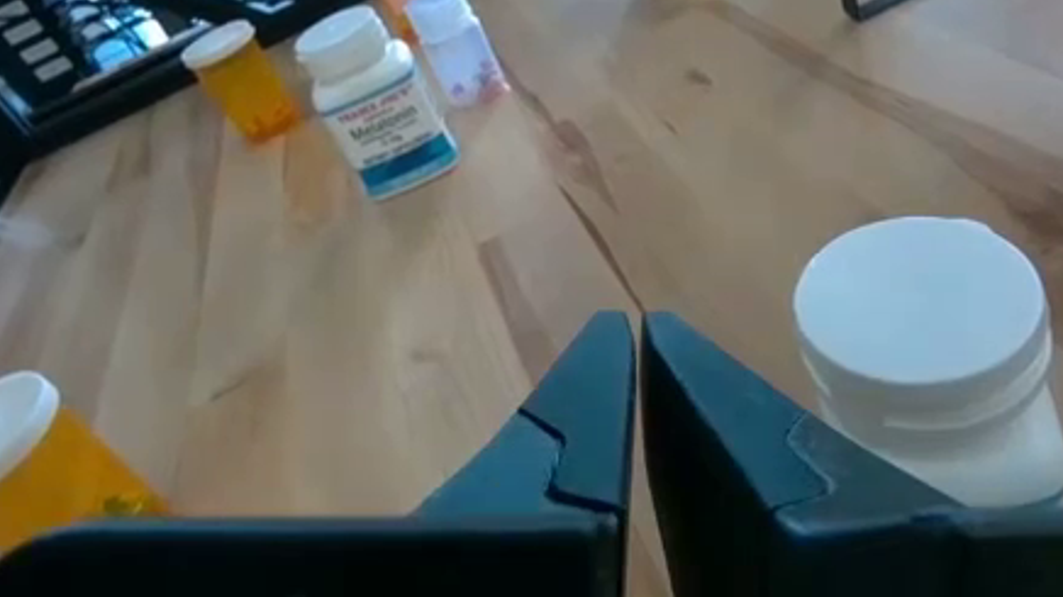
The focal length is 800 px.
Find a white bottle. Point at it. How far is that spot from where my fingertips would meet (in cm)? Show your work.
Where the fingertips would meet: pixel (659, 365), depth ~ 10.9 cm
White bottle: pixel (932, 371), depth ~ 11.7 cm
Forward = object depth - fingertip depth = 11.7 - 10.9 = 0.8 cm
Right of the fingertips ~ 4.1 cm
Down from the fingertips ~ 0.2 cm
Straight-line distance = sqrt(forward**2 + right**2 + down**2) = sqrt(0.8**2 + 4.1**2 + 0.2**2) = 4.2 cm
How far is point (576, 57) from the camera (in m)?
0.44
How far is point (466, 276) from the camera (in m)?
0.32
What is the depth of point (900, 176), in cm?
27.6
